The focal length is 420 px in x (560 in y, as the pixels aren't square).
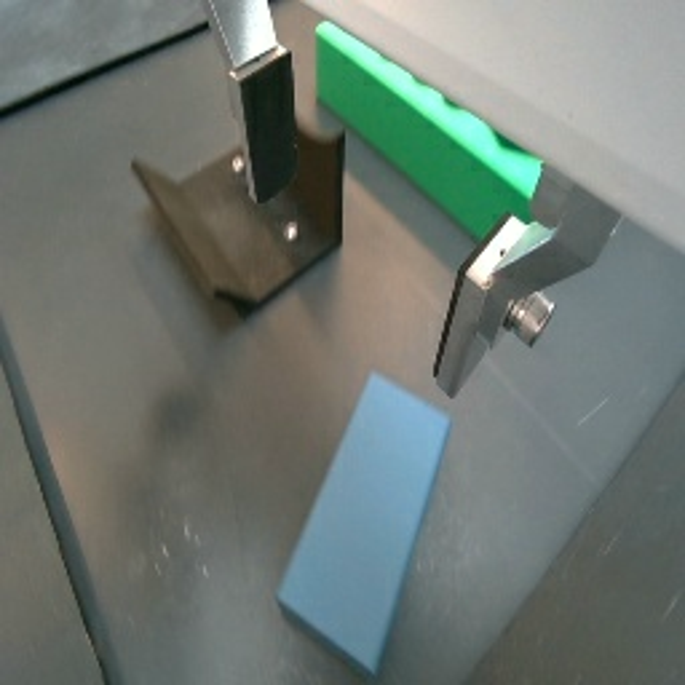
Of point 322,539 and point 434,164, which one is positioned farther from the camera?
point 434,164

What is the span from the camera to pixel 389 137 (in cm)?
35.1

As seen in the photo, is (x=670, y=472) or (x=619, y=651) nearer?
(x=619, y=651)

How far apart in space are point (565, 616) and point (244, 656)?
0.495 ft

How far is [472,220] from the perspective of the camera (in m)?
0.32

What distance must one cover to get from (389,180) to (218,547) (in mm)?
251

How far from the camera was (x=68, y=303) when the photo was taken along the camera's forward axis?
0.29 m

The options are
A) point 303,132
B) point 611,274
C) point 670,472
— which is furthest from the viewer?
point 611,274

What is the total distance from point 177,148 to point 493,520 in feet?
1.10

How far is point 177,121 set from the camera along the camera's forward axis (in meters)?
0.39

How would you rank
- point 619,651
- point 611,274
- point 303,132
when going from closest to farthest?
point 619,651, point 303,132, point 611,274

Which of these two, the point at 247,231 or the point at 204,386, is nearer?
the point at 204,386

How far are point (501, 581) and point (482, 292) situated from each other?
15.9cm

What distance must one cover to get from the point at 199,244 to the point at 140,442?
0.10 meters

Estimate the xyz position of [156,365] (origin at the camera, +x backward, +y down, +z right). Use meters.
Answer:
(-0.271, 0.011, -0.116)

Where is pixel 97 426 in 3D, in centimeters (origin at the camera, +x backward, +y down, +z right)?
(-25.2, 3.9, -14.4)

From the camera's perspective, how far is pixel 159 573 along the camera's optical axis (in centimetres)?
21.6

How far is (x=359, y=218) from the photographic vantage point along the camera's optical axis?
0.33 metres

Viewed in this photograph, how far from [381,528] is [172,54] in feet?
1.39

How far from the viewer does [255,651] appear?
201 millimetres

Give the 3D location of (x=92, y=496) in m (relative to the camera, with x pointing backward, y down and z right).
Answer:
(-0.233, 0.065, -0.137)

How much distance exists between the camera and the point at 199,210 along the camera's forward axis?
12.78 inches

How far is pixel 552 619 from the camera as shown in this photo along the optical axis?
191 mm
